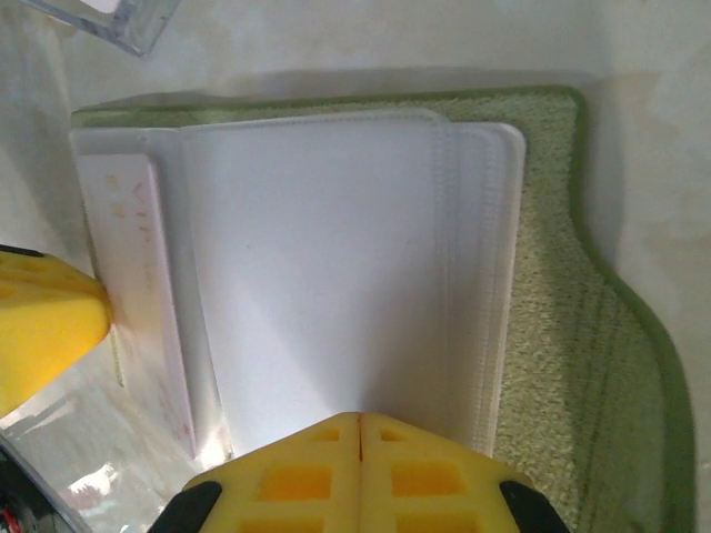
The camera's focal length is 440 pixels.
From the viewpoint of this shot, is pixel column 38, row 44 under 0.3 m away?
yes
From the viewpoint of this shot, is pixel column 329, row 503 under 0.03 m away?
no
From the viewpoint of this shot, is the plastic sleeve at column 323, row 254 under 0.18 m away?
yes
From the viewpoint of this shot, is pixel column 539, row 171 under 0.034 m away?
no
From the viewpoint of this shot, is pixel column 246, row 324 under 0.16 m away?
yes
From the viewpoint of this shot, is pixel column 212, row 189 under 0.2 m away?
yes
